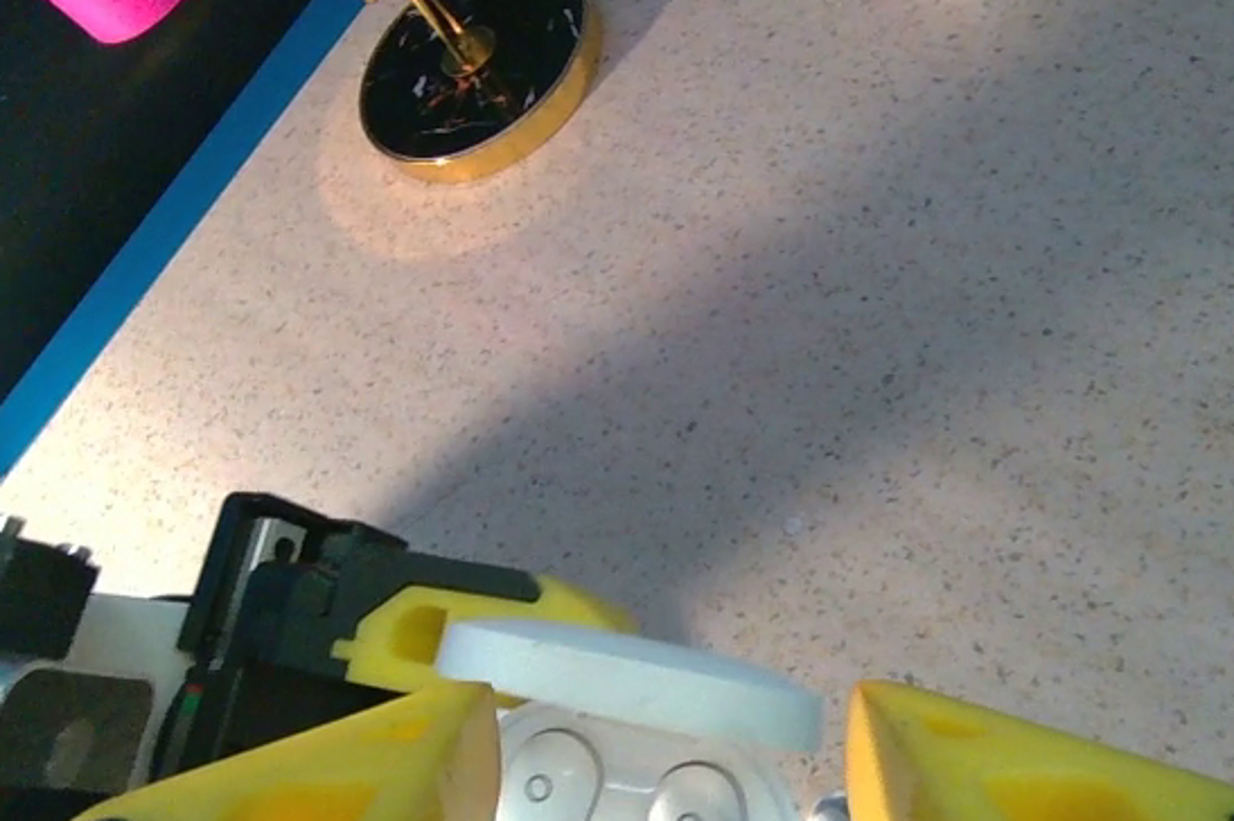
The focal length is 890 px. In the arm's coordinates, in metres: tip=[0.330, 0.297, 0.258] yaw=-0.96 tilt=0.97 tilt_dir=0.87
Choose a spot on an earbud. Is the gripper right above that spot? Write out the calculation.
Earbud: at (551, 774)
Where the gripper would land: (733, 745)
Offset right in the picture ≈ -0.039 m
Offset up in the picture ≈ -0.001 m
Picture right, in the arm's axes = (cos(yaw), sin(yaw)) = (cos(-0.96), sin(-0.96)) = (0.574, -0.819)
Picture up, in the arm's axes = (-sin(yaw), cos(yaw)) = (0.819, 0.574)
Move = offset right · picture right + offset up · picture up = -0.039 · (0.574, -0.819) + (-0.001) · (0.819, 0.574) = (-0.023, 0.031) m
Goal = tip + move = (0.330, 0.297) + (-0.023, 0.031) = (0.307, 0.328) m
Distance to move = √((-0.023)² + 0.031²) = 0.039 m
Lined up (within 0.02 m)? 0.039 ≥ 0.02, so no
